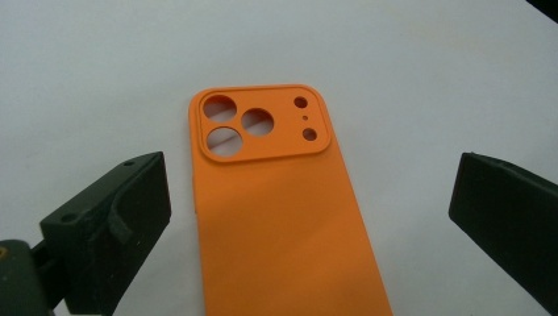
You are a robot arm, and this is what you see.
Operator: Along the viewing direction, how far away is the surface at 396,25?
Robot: It's 22.4 centimetres away.
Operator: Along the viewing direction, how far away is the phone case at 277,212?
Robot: It's 13.2 centimetres away.
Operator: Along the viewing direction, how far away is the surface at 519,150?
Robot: It's 18.5 centimetres away.
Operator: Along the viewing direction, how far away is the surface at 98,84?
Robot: It's 15.7 centimetres away.
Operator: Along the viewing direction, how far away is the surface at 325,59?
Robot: It's 19.4 centimetres away.
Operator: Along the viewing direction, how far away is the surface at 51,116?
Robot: It's 14.5 centimetres away.
